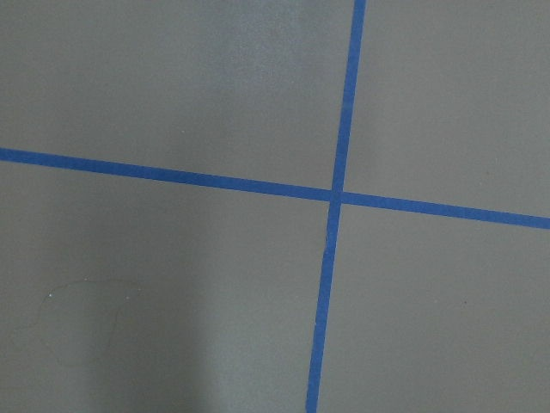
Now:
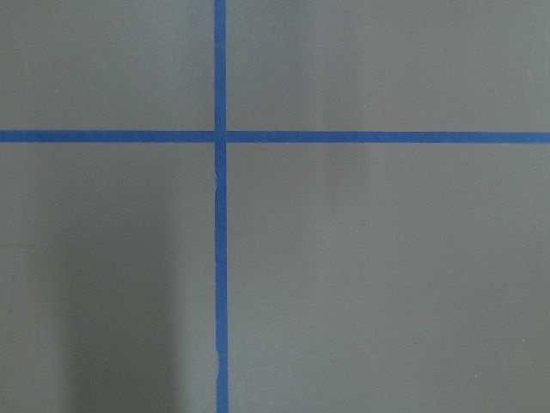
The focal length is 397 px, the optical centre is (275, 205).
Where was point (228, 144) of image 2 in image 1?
[343, 205]
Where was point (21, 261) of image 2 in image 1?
[127, 297]
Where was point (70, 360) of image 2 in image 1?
[161, 403]
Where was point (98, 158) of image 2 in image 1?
[215, 204]
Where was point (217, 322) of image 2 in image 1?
[309, 382]
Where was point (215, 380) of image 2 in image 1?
out of view
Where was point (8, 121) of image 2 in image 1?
[132, 157]
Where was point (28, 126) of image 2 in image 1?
[151, 164]
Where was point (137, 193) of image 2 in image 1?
[248, 243]
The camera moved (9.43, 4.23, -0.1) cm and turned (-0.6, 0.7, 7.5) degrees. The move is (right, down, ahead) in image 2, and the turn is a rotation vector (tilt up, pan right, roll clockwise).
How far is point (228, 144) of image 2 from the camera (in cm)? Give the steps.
Match in image 1: (343, 205)
Lens distortion: small
With the camera's turn undone = (343, 205) rotated by (0.6, -0.7, -7.5) degrees = (337, 192)
Disparity in x = 337 - 228 = 109 px
Pixels from centre = 337 - 275 = 62 px
Depth = (focal length * move right - pixels from centre * move ahead) / disparity = (397 * 9.43 - 62 * (-0.1)) / 109 = (3743.71 - (-6.2)) / 109 = 3749.91 / 109 = 34.4 cm
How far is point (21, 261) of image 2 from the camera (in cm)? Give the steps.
Match in image 1: (127, 297)
Lens distortion: small
With the camera's turn undone = (127, 297) rotated by (0.6, -0.7, -7.5) degrees = (135, 312)
Disparity in x = 135 - 21 = 114 px
Pixels from centre = 135 - 275 = -140 px
Depth = (focal length * move right - pixels from centre * move ahead) / disparity = (397 * 9.43 - (-140) * (-0.1)) / 114 = (3743.71 - 14) / 114 = 3729.71 / 114 = 32.7 cm
